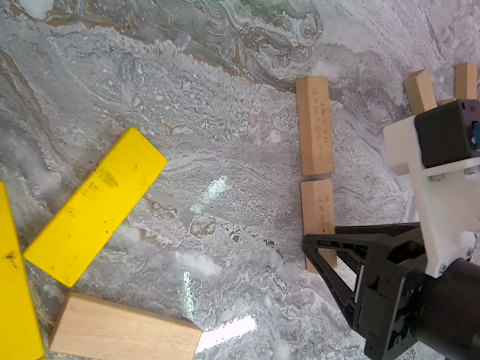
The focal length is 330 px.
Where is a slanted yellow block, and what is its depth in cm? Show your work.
Position in the image: (83, 225)
Opposite edges: (46, 272), (148, 142)
Span in pixels = sqrt((148 - 46)^2 + (272 - 142)^2) = 165 px
Actual span ≈ 8.9 cm
Depth = focal length * actual span / span in pixels = 330 * 8.9 / 165 = 17.8 cm
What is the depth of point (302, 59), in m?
0.278
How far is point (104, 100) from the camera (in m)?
0.199
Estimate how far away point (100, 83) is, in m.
0.198
